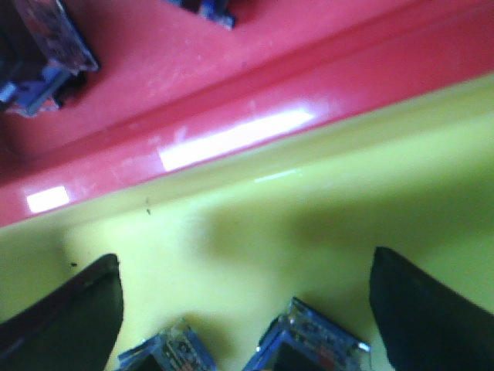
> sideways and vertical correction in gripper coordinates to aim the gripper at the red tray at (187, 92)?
left: 2.4 centimetres / up: 5.1 centimetres
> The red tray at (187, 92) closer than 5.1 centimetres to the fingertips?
no
